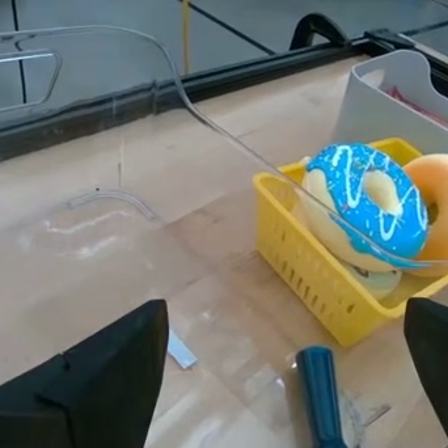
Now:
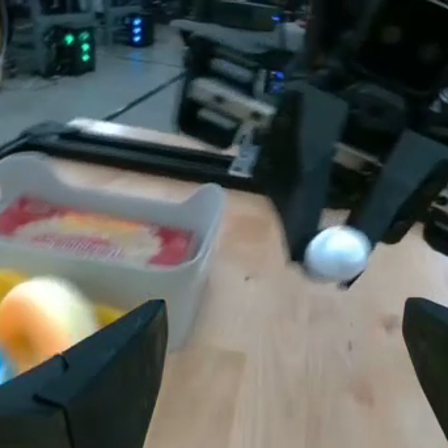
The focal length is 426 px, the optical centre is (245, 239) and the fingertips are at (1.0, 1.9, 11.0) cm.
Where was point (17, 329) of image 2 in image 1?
[431, 185]
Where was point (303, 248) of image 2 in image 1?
out of view
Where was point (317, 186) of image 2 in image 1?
out of view
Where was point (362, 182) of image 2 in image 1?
out of view
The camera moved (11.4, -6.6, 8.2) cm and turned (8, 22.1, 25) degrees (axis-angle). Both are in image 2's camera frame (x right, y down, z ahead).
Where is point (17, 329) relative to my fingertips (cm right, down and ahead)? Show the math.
In image 1: (431, 185)
Lens distortion: small
With the camera's turn undone = (431, 185) rotated by (-8, -22.1, -25) degrees = (236, 212)
Parallax in x = 236 - 17 = 219 px
Pixels from centre = 236 - 245 = -9 px
Depth = (focal length * move right - pixels from centre * move ahead) / parallax = (426 * 11.4 - (-9) * 8.2) / 219 = (4856.4 - (-73.8)) / 219 = 4930.2 / 219 = 22.5 cm
Right of the camera ≈ -12.2 cm
Down from the camera ≈ 4.8 cm
Offset = (right, down, depth) - fingertips = (-12.2, 4.8, 22.5) - (1.0, 1.9, 11.0) = (-13.2, 2.9, 11.5) cm
Between the fingers? no
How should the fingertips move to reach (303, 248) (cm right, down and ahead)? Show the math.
In image 1: out of view, so can't triangulate
Estimated depth ≈ 15.0 cm
Right of the camera = (x - centre x) * depth / focal length = (303 - 245) * 15.0 / 426 = 2.0 cm
Down from the camera = (y - centre y) * depth / focal length = (248 - 239) * 15.0 / 426 = 0.3 cm
Offset = (right, down, depth) - fingertips = (2.0, 0.3, 15.0) - (1.0, 1.9, 11.0) = (1.0, -1.6, 4.0) cm
Between the fingers? no
